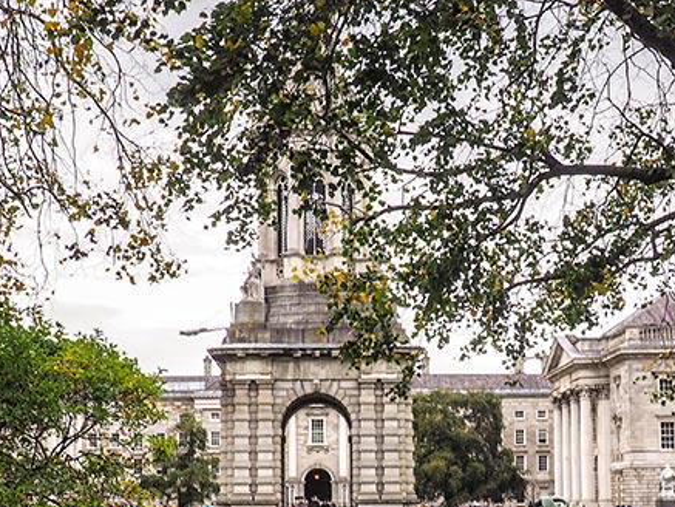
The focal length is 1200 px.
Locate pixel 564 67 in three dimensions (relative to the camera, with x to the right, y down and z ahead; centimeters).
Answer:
(223, -181, 1203)

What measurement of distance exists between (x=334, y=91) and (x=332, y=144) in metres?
1.46

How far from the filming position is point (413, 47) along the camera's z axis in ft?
32.5

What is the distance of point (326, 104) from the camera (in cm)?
1093

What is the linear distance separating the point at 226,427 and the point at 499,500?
34.0m

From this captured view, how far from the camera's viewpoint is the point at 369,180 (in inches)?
501

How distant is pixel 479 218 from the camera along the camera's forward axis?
39.6ft

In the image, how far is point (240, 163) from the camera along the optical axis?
10685 mm

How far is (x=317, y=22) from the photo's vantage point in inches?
389

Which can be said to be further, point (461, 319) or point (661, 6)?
point (461, 319)

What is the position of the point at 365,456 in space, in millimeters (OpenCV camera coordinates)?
(1138, 8313, 48513)

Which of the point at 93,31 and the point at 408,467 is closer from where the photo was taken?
the point at 93,31

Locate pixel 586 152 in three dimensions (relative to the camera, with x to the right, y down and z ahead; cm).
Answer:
(262, -105, 1283)

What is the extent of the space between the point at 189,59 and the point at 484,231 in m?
3.86

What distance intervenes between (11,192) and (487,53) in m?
4.72

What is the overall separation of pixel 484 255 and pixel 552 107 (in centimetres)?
165

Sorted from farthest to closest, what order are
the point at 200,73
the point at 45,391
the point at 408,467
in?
1. the point at 408,467
2. the point at 45,391
3. the point at 200,73

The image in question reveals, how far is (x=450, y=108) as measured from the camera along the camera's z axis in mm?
11530

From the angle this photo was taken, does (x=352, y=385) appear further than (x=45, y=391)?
Yes

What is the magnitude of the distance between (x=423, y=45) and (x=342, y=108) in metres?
1.47

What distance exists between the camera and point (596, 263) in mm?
12676

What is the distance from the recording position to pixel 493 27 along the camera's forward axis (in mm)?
10803

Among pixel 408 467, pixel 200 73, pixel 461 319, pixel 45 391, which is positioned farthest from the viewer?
pixel 408 467
